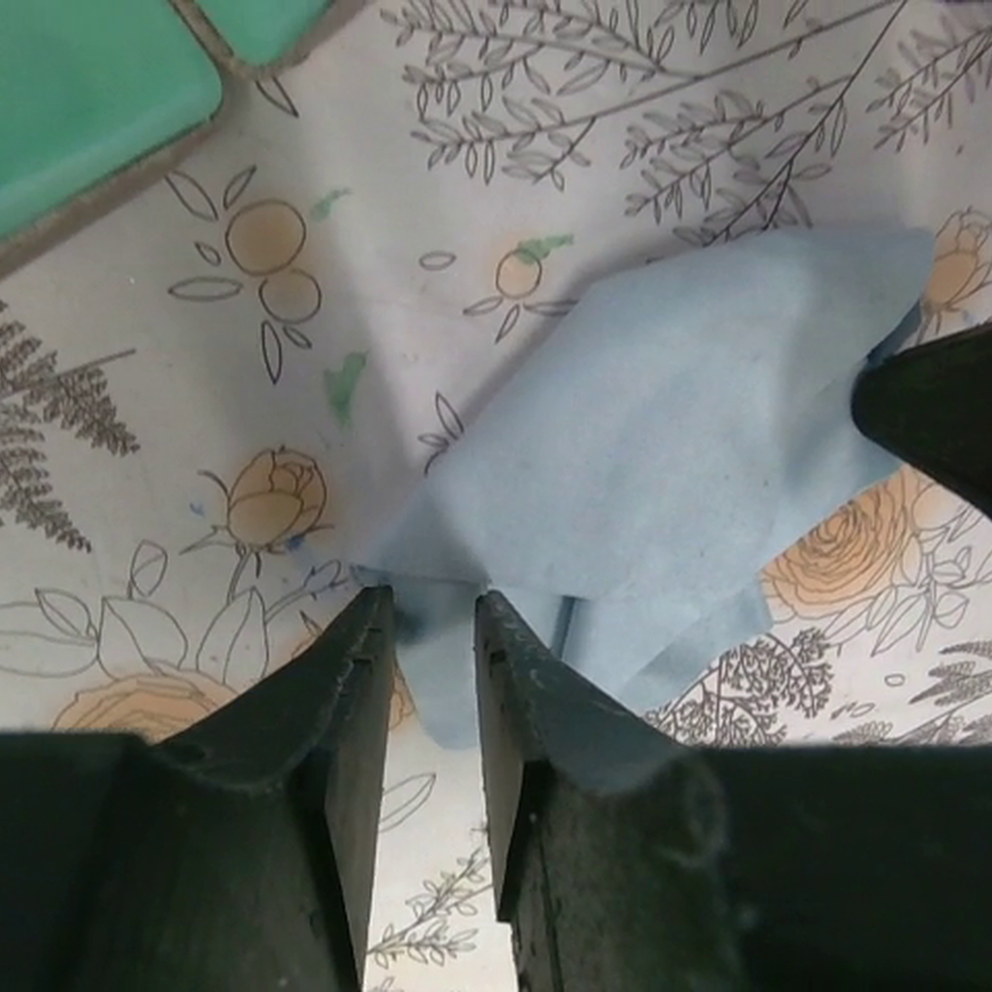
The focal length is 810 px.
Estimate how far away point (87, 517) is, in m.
0.136
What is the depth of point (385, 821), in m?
0.167
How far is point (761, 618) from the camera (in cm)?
17.0
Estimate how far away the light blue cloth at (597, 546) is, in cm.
15.6
